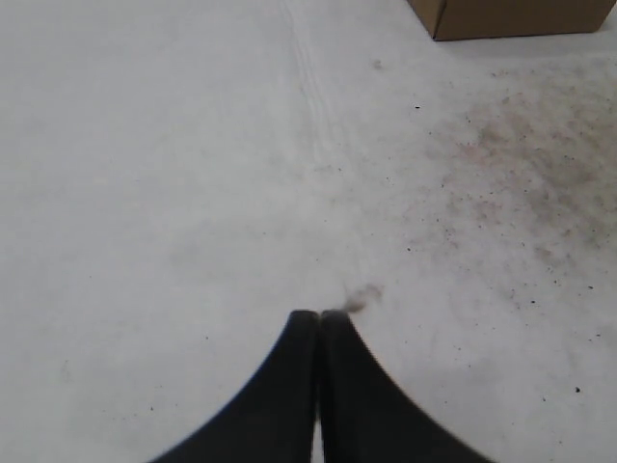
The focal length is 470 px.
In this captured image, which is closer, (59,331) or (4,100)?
(59,331)

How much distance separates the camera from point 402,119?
1.037ft

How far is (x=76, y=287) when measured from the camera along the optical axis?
0.221m

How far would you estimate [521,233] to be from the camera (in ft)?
0.849

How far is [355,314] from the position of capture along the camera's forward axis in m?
0.221

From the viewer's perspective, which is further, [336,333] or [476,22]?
[476,22]

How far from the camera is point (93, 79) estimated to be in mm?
323

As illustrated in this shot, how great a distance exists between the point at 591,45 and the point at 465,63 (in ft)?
0.387

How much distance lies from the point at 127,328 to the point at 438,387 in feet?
0.446

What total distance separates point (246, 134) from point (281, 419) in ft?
0.793

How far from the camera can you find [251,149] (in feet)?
0.944

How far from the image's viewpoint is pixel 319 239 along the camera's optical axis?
9.75 inches

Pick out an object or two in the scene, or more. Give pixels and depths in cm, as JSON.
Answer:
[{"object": "box", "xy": [510, 16], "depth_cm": 37.9}]

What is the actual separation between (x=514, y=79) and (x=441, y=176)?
128 millimetres

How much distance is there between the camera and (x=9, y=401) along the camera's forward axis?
0.188 meters

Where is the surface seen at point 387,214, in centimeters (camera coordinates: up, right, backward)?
(-0.2, 4.3, -26.2)

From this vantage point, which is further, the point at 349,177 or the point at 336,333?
the point at 349,177

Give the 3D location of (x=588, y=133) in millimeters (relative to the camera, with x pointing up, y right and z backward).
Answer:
(51, 185, -319)
